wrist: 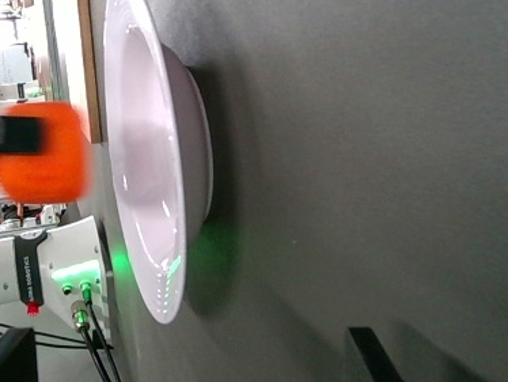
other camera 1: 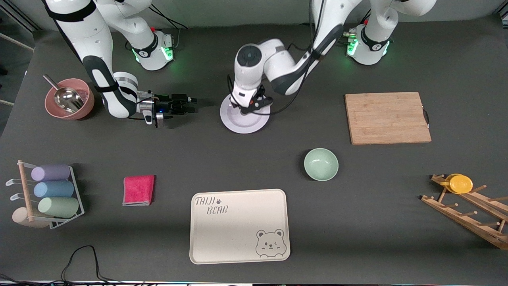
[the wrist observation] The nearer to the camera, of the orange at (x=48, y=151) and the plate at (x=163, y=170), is the orange.
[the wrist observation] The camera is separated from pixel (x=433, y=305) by 5.9in.
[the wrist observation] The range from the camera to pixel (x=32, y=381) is 5.8in.
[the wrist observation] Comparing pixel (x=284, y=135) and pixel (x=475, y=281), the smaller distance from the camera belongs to pixel (x=475, y=281).
